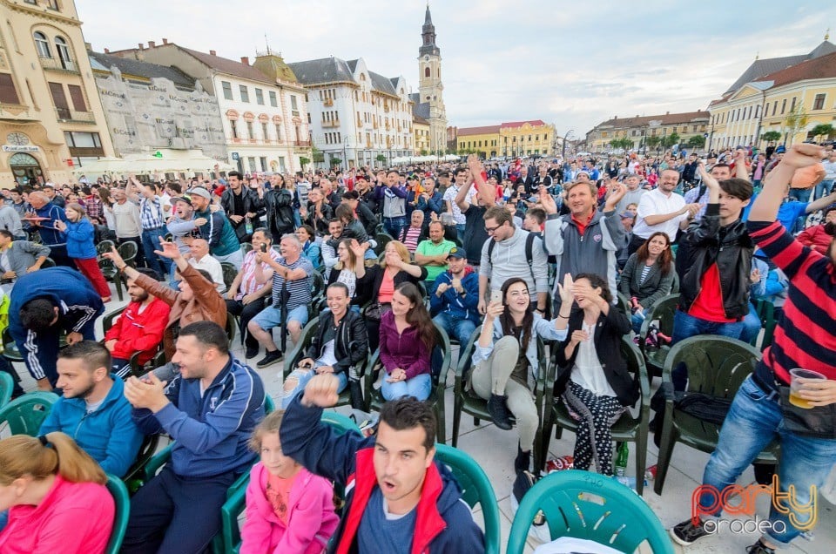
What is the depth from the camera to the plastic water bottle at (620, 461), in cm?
265.0
